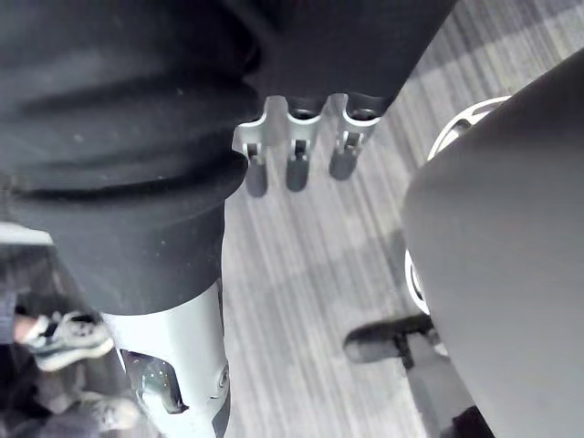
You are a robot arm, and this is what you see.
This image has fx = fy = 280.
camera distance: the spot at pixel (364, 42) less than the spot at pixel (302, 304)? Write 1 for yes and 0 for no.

1

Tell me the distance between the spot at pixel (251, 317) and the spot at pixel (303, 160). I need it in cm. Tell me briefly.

Estimated: 58.0 centimetres.

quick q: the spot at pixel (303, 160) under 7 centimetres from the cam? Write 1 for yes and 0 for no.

0

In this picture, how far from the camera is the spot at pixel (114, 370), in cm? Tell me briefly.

Estimated at 78.7 centimetres.

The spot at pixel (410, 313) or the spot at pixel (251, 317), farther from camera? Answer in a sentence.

That would be the spot at pixel (251, 317).

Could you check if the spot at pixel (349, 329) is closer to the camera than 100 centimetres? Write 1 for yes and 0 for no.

1

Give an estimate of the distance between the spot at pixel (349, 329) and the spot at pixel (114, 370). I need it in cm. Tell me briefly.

About 68.0 centimetres apart.

